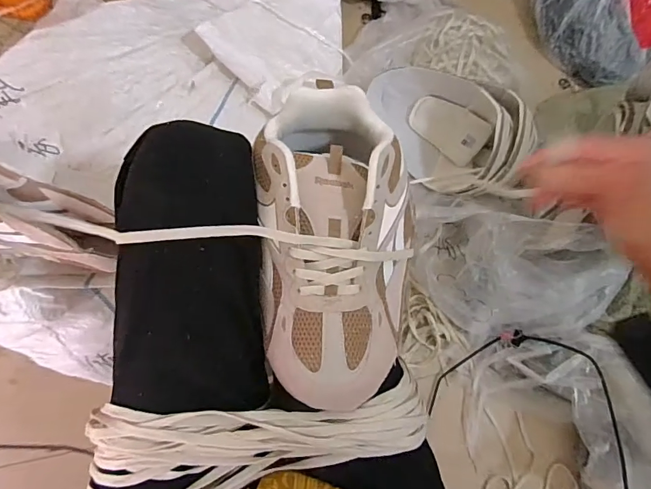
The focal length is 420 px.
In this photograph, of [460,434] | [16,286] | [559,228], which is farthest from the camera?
[460,434]

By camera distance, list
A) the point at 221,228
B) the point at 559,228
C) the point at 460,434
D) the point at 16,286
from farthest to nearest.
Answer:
the point at 460,434, the point at 559,228, the point at 16,286, the point at 221,228

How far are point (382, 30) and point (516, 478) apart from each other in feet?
2.669

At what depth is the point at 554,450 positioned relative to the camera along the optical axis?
729mm

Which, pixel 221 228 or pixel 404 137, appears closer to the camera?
pixel 221 228

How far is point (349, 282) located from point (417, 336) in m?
0.425

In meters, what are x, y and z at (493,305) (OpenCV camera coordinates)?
(0.272, 0.099, 0.678)

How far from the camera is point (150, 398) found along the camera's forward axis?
31.9cm

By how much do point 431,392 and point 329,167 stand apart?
0.520 m

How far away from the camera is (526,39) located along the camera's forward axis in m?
0.819

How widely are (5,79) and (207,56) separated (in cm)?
28.8

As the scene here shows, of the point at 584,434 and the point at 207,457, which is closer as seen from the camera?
the point at 207,457

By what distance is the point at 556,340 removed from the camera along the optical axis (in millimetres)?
669

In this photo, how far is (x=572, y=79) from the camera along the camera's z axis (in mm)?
805

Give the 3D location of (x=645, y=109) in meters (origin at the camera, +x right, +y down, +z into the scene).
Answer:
(0.427, -0.180, 0.558)

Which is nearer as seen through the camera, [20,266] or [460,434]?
[20,266]

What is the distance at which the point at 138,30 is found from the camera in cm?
67.3

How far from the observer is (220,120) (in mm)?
670

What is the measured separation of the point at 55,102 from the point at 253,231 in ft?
1.544

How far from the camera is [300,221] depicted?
1.116 feet

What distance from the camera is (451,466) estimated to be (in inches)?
28.05

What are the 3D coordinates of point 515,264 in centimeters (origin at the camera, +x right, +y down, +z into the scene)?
(30.1, 3.2, 66.4)

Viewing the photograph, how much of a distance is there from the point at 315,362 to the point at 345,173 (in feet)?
0.517
